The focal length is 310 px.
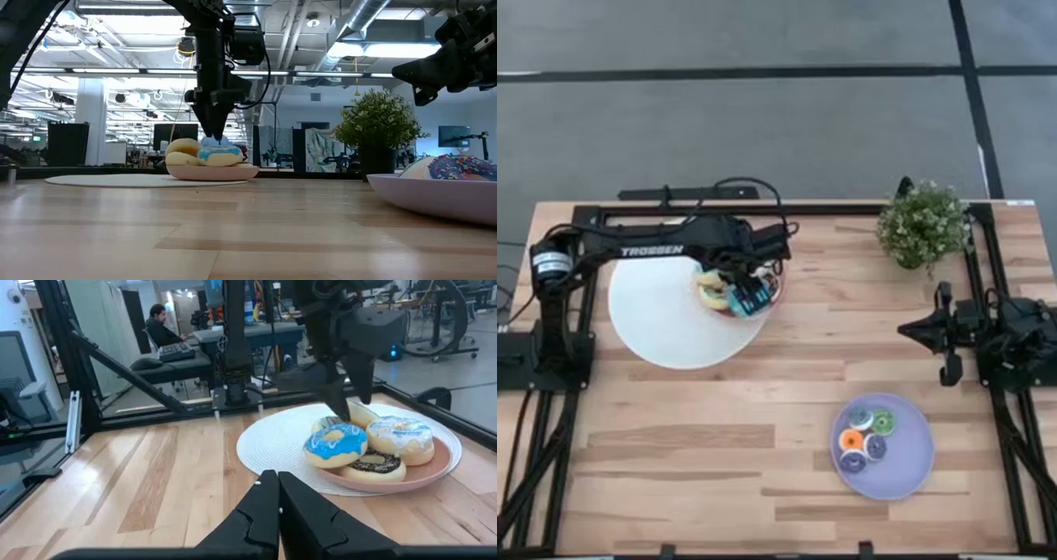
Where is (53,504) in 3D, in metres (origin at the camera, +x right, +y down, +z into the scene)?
(-0.293, 0.128, 0.453)

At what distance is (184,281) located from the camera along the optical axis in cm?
353.4

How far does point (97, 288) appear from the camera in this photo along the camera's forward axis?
10.822 ft

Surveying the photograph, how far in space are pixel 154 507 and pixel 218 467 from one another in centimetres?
12.2

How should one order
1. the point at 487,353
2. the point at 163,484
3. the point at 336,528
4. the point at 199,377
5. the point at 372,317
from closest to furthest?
the point at 336,528, the point at 372,317, the point at 163,484, the point at 199,377, the point at 487,353

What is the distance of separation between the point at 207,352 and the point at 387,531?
1.059 metres

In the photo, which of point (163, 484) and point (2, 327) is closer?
point (163, 484)

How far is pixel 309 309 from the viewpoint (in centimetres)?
35.5

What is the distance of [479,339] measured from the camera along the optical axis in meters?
4.250

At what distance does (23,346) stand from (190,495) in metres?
2.200

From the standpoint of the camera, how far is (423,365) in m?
3.685

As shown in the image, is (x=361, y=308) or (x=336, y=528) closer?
(x=336, y=528)

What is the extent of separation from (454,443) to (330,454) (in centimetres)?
23.3

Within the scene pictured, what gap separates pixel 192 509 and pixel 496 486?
0.380 m

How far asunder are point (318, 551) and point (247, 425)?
601 mm

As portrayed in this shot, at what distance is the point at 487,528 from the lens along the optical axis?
30.8 cm

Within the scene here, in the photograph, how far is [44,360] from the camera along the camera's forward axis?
2.536 m

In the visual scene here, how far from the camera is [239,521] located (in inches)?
2.72

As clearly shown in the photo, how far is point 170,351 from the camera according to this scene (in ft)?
4.189

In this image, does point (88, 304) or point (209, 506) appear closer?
point (209, 506)

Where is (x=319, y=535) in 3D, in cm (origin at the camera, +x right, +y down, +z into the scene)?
(1.5, 2.4, 6.3)

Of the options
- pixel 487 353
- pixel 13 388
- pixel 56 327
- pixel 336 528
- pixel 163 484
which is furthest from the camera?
pixel 487 353

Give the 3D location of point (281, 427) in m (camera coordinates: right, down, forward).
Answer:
(0.066, 0.016, 0.622)
